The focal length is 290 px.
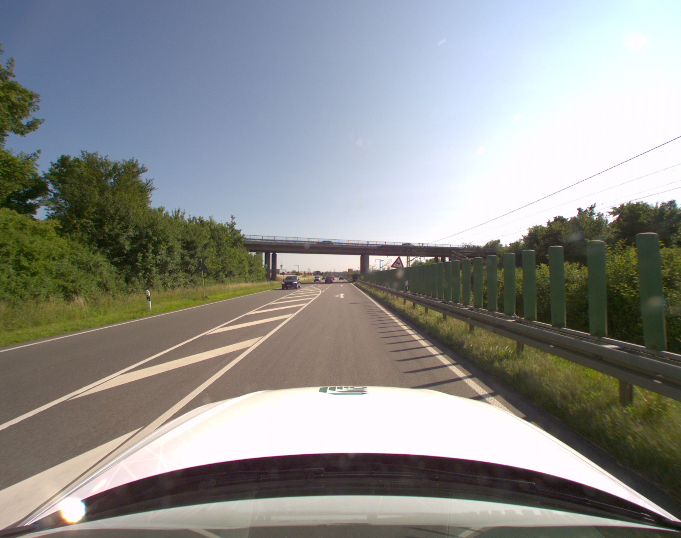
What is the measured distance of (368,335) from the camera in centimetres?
739

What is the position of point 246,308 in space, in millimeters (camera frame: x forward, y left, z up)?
(13969, 4465, -1873)

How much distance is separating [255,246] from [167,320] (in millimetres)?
48695

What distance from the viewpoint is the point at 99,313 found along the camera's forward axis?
40.2 feet

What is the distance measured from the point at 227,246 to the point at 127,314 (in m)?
22.6

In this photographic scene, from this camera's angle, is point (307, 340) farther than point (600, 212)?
No

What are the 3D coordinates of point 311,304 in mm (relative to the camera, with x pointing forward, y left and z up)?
(15628, 1560, -1895)

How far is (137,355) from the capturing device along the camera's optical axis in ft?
18.9

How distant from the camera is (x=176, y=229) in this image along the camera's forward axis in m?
22.0

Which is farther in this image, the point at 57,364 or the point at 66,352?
the point at 66,352

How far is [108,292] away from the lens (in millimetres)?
15298

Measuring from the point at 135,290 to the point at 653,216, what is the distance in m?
49.7

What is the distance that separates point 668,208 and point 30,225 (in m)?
55.0

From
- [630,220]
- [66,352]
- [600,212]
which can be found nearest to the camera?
[66,352]

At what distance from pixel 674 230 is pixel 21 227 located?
52.5m

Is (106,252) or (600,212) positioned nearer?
(106,252)

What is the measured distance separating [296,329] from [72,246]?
14352mm

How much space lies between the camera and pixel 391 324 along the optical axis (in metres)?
9.00

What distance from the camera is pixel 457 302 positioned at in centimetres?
826

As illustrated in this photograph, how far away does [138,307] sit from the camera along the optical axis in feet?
47.6

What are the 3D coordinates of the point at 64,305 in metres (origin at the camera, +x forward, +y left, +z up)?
(12.31, 11.63, -1.55)

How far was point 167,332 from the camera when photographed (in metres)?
8.14

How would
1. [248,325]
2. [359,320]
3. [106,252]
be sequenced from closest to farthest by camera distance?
[248,325]
[359,320]
[106,252]
